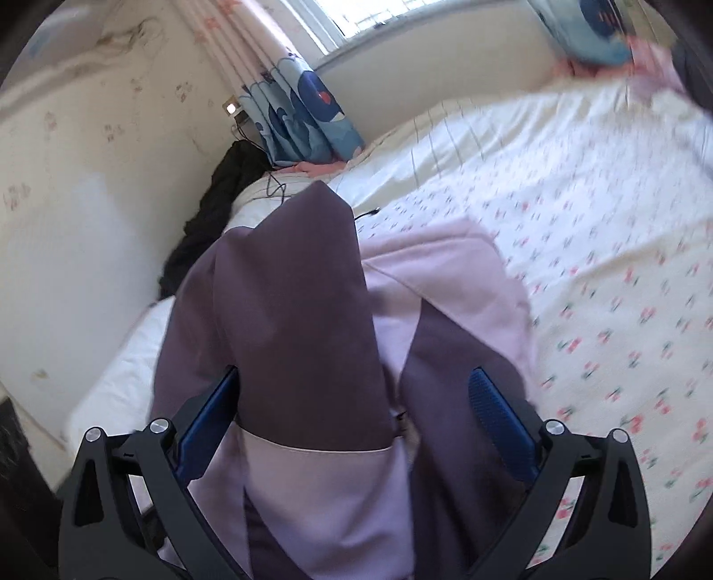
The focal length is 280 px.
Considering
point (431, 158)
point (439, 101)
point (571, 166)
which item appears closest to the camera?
point (571, 166)

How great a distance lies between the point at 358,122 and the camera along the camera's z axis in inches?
34.34

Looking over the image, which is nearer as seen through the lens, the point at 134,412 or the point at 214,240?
the point at 134,412

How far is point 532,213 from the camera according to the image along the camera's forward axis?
0.965ft

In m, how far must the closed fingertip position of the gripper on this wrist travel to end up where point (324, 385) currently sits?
0.027

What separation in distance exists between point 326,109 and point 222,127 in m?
0.588

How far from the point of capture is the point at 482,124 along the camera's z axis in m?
0.514

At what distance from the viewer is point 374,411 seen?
4.11 inches

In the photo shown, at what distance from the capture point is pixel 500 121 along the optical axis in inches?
19.34

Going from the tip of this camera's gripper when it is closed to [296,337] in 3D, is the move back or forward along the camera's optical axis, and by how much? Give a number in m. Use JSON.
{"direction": "back", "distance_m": 0.020}

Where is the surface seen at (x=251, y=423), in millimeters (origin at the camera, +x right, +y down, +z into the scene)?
(-44, 55, 100)

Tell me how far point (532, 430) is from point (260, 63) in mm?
1117

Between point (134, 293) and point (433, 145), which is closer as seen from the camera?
point (433, 145)

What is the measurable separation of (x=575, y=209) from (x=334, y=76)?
91.4 centimetres

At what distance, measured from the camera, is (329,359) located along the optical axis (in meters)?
0.108

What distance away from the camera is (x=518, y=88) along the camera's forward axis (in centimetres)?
64.1

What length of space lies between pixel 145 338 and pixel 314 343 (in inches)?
25.15

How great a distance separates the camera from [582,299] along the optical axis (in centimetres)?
18.4

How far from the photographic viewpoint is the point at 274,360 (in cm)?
10.6

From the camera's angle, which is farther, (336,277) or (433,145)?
(433,145)

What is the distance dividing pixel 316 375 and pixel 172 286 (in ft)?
2.824

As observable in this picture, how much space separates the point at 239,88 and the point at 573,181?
1053mm

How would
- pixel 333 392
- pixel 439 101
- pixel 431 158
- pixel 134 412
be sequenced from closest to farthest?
pixel 333 392 → pixel 134 412 → pixel 431 158 → pixel 439 101

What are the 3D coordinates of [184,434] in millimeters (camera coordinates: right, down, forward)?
(-50, 41, 61)

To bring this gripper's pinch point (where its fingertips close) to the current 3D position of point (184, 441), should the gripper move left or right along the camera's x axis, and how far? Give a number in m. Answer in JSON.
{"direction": "left", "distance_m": 0.050}

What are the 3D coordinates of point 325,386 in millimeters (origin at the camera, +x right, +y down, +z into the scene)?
(-12, 37, 105)

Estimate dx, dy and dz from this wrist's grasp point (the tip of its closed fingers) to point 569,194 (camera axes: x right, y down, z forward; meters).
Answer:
(0.291, -0.170, 0.145)
